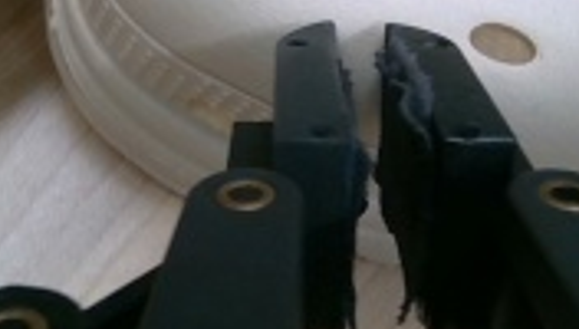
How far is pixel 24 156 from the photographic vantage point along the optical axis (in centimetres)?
14.8

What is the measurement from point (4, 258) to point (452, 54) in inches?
3.88

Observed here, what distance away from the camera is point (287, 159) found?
75mm

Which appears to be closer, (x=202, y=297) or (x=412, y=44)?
(x=202, y=297)

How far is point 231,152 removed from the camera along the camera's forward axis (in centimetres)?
8.4

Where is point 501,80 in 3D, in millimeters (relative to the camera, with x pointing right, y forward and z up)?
(28, 92, 11)

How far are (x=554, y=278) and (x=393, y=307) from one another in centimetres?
9.7

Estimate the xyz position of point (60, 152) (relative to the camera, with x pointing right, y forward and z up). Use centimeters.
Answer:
(-4.8, 15.0, 0.3)

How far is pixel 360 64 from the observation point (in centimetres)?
9.3

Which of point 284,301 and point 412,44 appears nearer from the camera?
point 284,301

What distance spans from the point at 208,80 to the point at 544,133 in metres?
0.046

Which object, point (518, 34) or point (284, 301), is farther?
point (518, 34)

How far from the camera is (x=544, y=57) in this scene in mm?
91

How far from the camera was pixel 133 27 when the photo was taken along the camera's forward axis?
0.099 m

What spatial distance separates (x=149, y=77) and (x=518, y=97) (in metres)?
0.052

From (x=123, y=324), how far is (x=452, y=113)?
0.040 metres

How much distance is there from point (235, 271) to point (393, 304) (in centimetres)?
10.0

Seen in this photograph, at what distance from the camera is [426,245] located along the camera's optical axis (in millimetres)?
80

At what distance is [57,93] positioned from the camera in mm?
153

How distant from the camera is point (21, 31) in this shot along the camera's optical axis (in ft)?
0.511

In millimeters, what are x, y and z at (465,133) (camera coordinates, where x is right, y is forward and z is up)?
(18, 75, 3)
